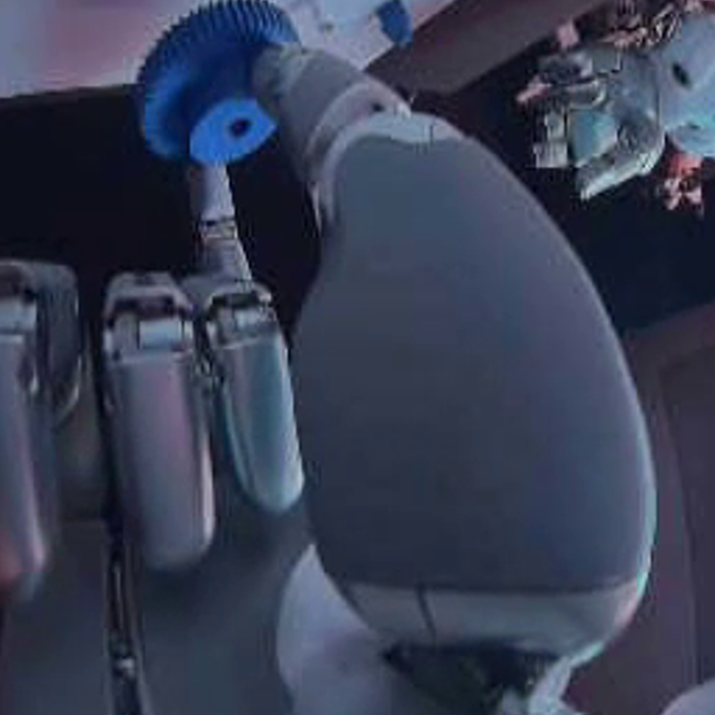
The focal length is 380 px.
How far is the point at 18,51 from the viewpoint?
0.083m

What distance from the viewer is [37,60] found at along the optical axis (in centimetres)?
9.3

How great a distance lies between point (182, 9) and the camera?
120mm

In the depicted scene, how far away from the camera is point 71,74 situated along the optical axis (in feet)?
0.374

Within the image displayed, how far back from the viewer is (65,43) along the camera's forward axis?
3.78 inches

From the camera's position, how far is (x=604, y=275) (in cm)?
237.9

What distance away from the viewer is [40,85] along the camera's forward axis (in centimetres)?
10.7

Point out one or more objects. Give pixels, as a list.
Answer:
- gear (210, 85)
